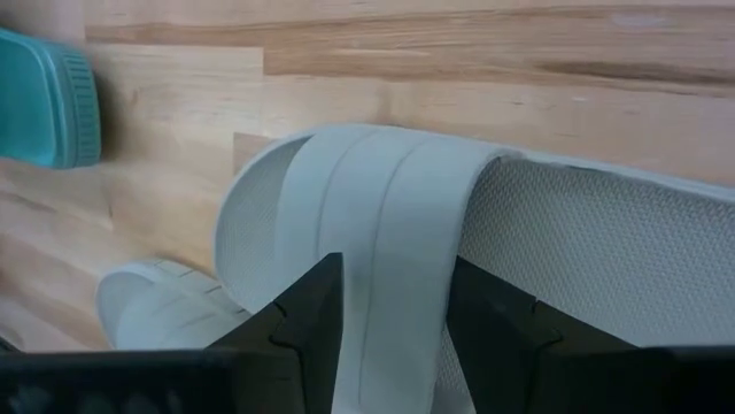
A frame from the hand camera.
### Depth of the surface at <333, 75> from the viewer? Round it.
roughly 0.17 m

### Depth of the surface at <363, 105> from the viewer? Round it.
roughly 0.17 m

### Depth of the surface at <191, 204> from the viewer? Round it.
roughly 0.23 m

